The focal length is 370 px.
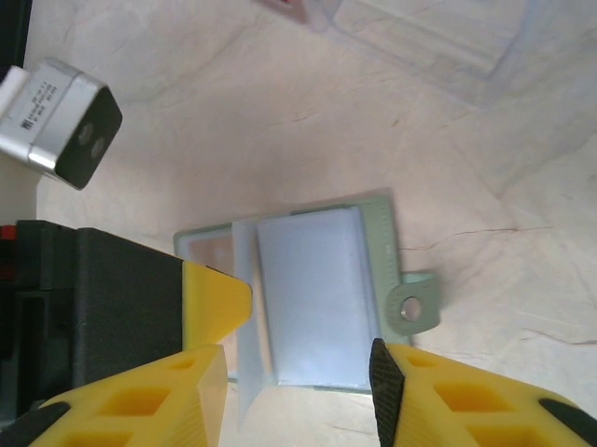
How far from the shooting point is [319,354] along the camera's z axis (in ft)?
0.66

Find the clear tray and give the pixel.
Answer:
[438,42]

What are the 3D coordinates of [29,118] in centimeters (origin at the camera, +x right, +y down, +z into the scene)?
(-10.0, -4.0, 13.7)

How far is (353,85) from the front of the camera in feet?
0.65

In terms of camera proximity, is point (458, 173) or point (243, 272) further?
point (243, 272)

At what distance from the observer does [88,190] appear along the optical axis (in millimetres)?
322

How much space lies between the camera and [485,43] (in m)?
0.17

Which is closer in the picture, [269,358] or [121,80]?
[269,358]

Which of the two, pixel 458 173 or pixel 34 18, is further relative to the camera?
pixel 34 18

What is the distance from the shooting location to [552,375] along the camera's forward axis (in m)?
0.16

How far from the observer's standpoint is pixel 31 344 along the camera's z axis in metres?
0.12

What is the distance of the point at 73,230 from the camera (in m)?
0.12

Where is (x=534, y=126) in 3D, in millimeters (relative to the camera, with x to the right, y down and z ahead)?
(105, -43, 158)

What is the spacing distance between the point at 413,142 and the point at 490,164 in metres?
0.04

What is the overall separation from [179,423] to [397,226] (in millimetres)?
151

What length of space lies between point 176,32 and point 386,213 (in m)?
0.20

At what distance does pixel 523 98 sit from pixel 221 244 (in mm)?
181

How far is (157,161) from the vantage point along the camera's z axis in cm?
27.6
